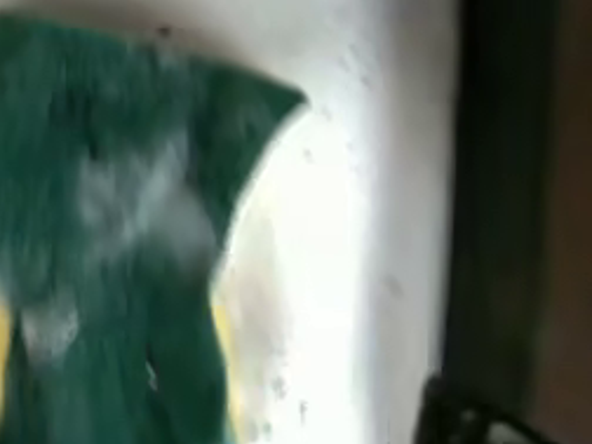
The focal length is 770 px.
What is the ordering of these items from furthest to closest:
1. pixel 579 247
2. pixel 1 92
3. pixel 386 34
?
pixel 579 247 → pixel 386 34 → pixel 1 92

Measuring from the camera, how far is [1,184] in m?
0.142

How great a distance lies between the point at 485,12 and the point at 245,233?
8.3 cm

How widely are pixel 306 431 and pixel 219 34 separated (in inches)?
3.87

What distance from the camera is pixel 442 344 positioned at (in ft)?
0.675

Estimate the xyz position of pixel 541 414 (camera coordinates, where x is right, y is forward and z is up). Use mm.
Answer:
(65, 235, -52)

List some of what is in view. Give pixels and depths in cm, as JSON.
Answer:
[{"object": "green-and-yellow sponge", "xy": [104, 292], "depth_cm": 15.2}]

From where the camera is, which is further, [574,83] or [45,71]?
[574,83]

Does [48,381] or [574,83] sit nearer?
[48,381]

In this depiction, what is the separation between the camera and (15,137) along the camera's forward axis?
0.142 meters

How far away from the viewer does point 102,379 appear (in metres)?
0.153

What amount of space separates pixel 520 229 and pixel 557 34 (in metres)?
0.054

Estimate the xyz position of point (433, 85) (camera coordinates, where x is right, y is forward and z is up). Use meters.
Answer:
(0.032, 0.195, 0.034)

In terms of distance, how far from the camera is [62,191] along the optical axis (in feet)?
0.481

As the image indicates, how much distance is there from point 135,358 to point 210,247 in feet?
0.090

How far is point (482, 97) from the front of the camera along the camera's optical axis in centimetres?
20.5

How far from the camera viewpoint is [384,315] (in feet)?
0.652

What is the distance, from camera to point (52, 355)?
14.9 centimetres
